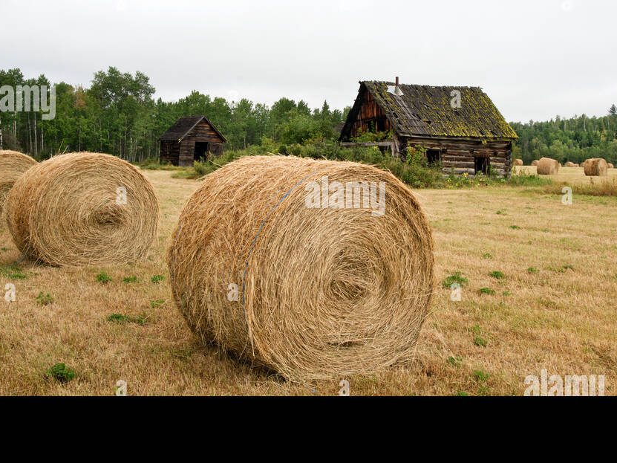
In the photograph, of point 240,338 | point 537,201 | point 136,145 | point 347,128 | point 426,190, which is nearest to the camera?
point 240,338

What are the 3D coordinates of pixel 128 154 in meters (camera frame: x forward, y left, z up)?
(76.45, 24.38, 10.39)

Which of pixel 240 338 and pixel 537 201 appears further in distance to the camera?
pixel 537 201

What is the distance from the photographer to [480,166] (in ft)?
106

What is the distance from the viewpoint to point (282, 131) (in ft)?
124

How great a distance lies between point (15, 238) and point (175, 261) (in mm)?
5950

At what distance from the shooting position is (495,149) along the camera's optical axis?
31.6m

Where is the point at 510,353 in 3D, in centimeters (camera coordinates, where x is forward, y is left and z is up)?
(549, -207, -125)

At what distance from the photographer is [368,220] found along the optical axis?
5.45 meters

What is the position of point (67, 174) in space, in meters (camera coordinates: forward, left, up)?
(10.13, 4.29, 1.02)

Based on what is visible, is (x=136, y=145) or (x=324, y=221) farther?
(x=136, y=145)

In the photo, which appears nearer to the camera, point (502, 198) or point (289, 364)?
point (289, 364)

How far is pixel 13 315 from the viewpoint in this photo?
272 inches

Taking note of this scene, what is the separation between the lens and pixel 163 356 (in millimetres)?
5539

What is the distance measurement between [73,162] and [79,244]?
4.84 feet

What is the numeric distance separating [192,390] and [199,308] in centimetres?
89

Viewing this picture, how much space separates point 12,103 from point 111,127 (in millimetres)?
10826

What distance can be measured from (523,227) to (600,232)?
6.15ft

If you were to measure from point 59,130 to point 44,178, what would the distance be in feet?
186

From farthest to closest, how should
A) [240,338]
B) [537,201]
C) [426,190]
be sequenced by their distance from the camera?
[426,190]
[537,201]
[240,338]

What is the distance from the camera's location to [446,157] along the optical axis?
1207 inches

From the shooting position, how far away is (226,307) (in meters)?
4.99

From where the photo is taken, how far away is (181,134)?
5013 centimetres
